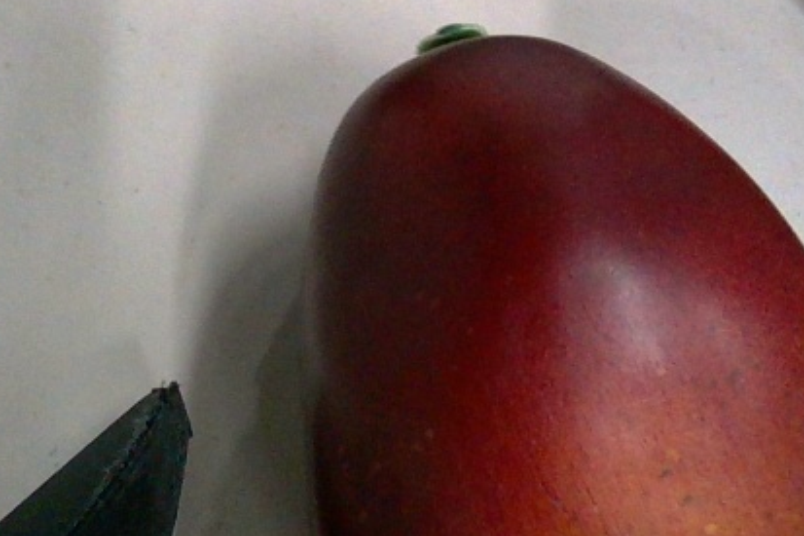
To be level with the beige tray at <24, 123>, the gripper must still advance 4 centimeters.
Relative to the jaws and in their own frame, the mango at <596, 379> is 1 centimeter to the right, 2 centimeters up and 2 centimeters back.
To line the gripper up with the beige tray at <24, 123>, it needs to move 8 centimeters to the left.
